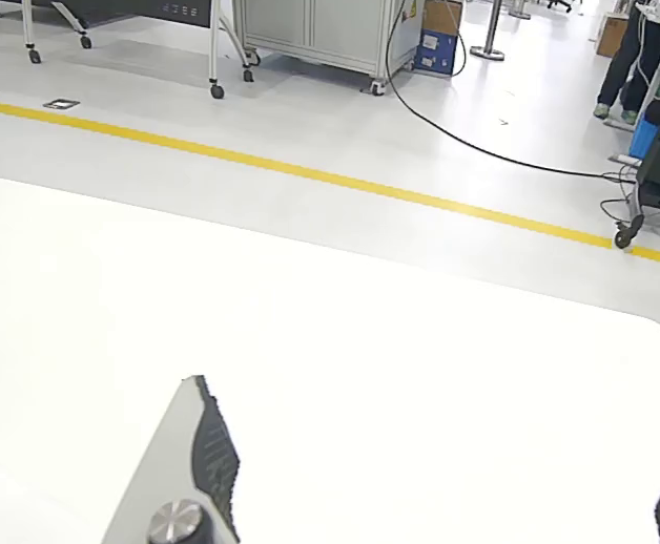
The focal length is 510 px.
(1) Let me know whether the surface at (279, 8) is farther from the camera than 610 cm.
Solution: No
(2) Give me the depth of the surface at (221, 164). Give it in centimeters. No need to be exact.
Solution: 233 cm or so.
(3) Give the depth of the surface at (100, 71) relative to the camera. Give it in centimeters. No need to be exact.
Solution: Depth: 316 cm.
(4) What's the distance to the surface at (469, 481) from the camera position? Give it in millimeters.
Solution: That's 317 mm.
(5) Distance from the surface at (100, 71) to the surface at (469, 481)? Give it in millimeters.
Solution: Somewhere around 3369 mm.
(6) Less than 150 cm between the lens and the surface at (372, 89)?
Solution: No
